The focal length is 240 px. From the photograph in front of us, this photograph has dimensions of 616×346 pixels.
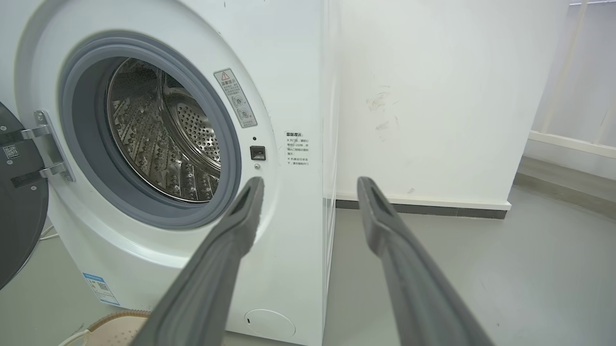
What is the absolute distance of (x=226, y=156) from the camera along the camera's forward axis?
365 mm

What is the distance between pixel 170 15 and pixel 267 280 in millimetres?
445

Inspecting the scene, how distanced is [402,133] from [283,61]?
70.7cm

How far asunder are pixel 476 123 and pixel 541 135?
0.776 metres

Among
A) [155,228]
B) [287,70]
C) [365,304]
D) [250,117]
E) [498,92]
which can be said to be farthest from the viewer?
[498,92]

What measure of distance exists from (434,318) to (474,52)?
36.53 inches

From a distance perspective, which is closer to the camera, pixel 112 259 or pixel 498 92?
pixel 112 259

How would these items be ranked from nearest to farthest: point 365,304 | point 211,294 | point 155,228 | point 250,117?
point 211,294
point 250,117
point 155,228
point 365,304

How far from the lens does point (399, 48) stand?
2.515ft

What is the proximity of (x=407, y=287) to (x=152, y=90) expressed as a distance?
2.802 feet

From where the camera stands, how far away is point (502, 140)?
812mm

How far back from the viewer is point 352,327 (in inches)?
22.95

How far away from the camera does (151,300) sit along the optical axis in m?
0.561

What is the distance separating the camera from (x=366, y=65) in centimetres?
80.8

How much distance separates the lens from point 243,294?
48.2 centimetres

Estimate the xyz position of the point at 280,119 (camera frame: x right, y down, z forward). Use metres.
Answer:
(-0.034, -0.066, 0.310)

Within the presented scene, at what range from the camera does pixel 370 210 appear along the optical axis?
9.3 centimetres

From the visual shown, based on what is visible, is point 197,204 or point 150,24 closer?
point 150,24

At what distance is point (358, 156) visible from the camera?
3.106ft

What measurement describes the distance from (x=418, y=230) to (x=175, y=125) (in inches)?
37.20

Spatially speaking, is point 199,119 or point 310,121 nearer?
point 310,121

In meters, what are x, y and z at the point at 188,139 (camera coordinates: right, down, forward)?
(-0.394, -0.105, 0.793)

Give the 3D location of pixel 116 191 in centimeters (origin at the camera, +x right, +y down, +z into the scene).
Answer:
(-37.9, 4.1, 46.5)
